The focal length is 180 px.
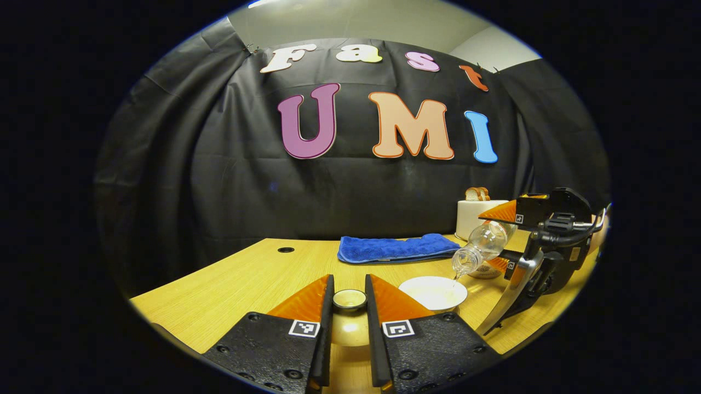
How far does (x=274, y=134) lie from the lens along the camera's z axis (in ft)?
1.964

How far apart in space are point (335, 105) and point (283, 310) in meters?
0.726

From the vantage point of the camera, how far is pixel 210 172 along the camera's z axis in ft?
1.668

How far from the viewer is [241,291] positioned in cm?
21.7

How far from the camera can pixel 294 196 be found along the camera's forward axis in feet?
2.083

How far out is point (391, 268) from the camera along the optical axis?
0.362 m

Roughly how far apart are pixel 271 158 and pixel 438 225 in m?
0.709

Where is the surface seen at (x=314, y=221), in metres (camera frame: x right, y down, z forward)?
(-0.129, 0.093, 0.649)

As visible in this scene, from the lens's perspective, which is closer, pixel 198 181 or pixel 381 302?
pixel 381 302

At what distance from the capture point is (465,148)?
591mm

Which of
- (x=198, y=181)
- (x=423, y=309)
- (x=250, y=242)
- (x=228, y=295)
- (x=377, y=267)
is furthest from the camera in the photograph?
(x=250, y=242)

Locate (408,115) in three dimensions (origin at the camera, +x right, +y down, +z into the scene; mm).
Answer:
(239, -386, 597)

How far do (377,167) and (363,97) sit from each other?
34.3cm

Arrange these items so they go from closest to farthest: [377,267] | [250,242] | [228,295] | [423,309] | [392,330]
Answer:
[392,330] < [423,309] < [228,295] < [377,267] < [250,242]

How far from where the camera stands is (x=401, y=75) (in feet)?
1.950

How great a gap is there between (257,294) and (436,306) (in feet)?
0.857

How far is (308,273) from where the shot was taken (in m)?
0.334

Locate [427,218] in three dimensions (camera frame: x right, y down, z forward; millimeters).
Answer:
(302, 77, 620)

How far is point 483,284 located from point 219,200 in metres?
0.835

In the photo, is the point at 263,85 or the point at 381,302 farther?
the point at 263,85

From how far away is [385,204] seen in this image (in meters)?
0.628

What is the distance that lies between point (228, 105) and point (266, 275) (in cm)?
72.4

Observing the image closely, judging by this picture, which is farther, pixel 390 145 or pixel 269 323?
pixel 390 145
